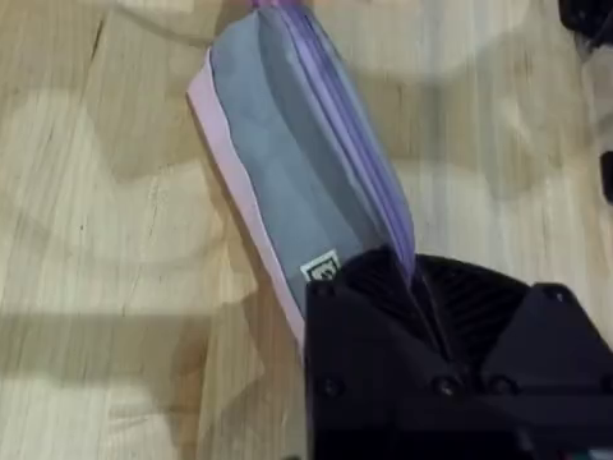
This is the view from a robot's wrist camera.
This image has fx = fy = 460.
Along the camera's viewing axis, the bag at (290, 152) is 0.220 metres out.
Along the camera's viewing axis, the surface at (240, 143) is 0.232 metres out.
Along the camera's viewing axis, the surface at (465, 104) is 0.393 metres out.
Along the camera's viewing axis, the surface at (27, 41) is 0.278 metres out.
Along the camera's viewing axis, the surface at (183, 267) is 0.270 metres out.
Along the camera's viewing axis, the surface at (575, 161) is 0.421 metres out.
